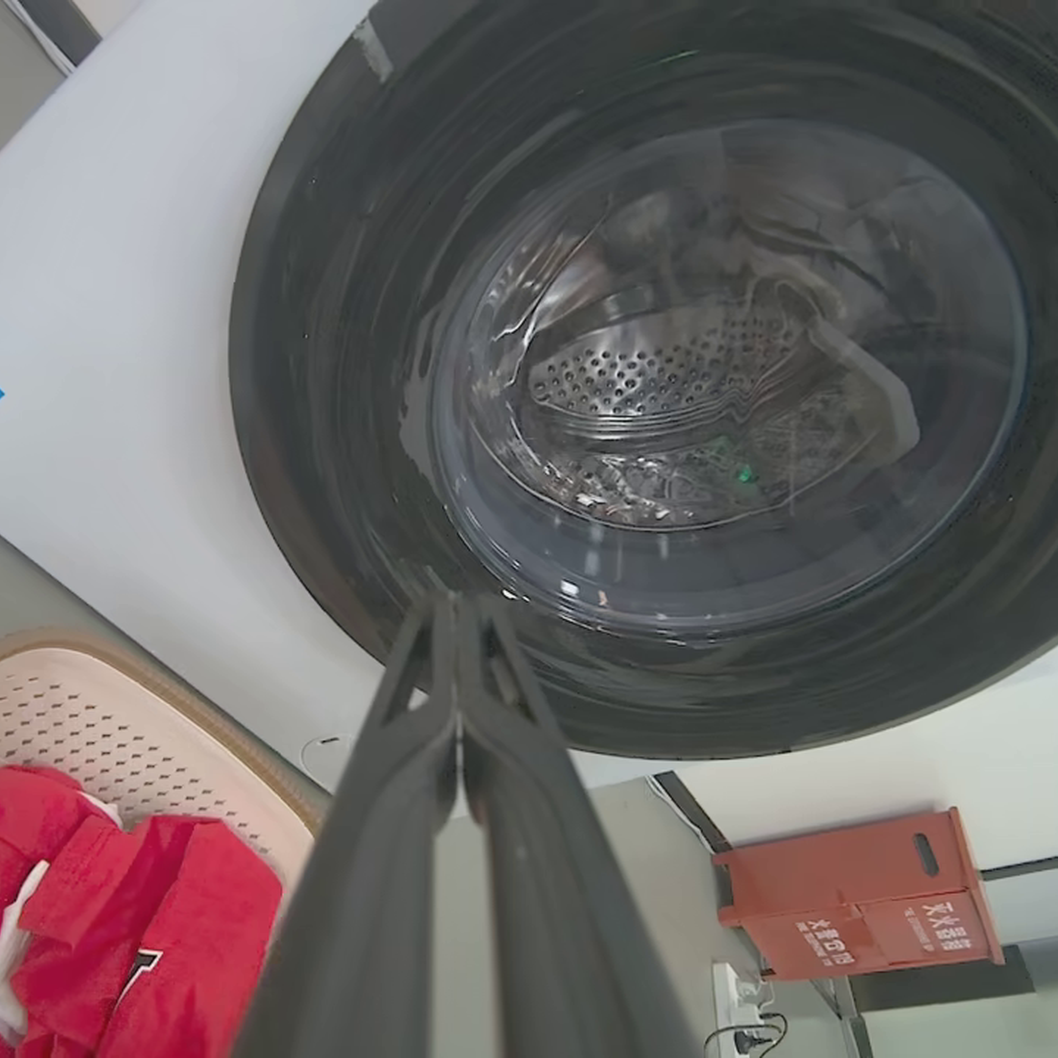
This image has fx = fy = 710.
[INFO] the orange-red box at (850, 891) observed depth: 133.2 centimeters
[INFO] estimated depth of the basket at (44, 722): 41.4 centimeters
